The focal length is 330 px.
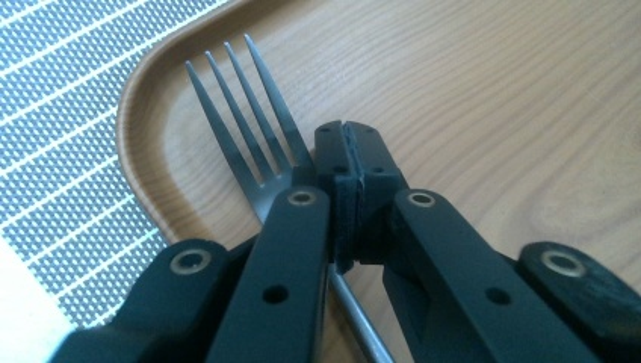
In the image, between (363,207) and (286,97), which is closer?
(363,207)

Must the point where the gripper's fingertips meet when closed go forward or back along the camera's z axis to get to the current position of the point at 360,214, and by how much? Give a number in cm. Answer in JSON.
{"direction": "back", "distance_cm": 2.3}

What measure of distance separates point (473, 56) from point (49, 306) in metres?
0.160

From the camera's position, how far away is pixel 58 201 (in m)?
0.096

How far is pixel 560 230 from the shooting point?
0.123 metres

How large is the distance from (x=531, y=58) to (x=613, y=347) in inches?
4.33

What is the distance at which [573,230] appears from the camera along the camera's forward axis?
0.406 ft

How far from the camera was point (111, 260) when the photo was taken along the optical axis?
0.098 metres

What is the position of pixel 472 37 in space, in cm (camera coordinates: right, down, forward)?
(5.6, -5.3, 12.0)

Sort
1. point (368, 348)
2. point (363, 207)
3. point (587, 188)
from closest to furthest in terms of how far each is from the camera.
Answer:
point (363, 207) < point (368, 348) < point (587, 188)

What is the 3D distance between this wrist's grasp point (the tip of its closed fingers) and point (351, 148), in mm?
17

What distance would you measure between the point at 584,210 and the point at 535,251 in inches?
3.25

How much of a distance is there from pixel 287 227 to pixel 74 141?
76mm

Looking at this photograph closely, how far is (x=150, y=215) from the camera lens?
0.089 metres

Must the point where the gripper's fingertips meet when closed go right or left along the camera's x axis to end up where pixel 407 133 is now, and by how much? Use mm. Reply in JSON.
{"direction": "right", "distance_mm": 25}

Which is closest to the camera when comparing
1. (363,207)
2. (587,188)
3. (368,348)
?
(363,207)

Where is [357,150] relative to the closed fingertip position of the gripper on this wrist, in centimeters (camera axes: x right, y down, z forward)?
(0.5, -0.4, -1.8)

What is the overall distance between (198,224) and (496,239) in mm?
102

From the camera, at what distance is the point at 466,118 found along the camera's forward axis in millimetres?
118

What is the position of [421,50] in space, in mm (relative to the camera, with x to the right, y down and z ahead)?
(36, -47, 116)

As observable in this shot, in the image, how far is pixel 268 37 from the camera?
0.106 meters

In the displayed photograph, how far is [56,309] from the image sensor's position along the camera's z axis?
95 mm

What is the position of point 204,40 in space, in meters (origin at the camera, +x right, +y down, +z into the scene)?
(-0.034, -0.042, 0.097)

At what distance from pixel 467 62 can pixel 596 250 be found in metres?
0.088

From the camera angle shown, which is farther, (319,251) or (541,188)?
(541,188)

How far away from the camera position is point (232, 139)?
100 millimetres

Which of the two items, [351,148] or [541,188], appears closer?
[351,148]
